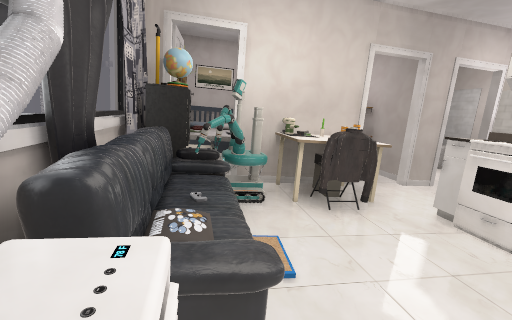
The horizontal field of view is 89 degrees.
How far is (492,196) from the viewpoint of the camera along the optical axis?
2330 mm

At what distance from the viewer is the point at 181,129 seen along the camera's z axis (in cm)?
259.4

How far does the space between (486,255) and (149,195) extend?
2.647m

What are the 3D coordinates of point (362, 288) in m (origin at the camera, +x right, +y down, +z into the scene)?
(0.650, 0.785, 1.586)

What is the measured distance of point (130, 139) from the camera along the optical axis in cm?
143.8

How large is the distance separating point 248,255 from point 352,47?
12.028 ft

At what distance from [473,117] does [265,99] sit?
5.810 m

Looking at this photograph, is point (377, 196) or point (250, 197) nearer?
point (250, 197)

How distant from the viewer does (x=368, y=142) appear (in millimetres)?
2757

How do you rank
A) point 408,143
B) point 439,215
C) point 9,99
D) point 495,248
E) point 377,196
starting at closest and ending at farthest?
point 9,99 → point 495,248 → point 439,215 → point 377,196 → point 408,143

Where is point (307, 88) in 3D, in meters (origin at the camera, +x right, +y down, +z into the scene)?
(0.730, -1.014, 3.683)

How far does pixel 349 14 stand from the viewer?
360.4cm

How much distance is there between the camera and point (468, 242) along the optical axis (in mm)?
2361

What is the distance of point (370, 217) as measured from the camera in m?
2.773

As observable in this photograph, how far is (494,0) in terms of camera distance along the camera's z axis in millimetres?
3356

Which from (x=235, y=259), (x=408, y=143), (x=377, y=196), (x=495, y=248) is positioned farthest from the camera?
(x=408, y=143)

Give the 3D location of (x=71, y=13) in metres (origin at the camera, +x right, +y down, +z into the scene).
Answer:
(-0.897, -0.712, 1.262)

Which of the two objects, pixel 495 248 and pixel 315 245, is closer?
pixel 315 245

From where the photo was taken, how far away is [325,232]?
2318 millimetres

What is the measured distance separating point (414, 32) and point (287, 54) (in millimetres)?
2010

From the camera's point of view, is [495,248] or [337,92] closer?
[495,248]

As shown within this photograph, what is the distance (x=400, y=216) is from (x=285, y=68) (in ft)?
7.654

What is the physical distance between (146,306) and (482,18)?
555.5 centimetres
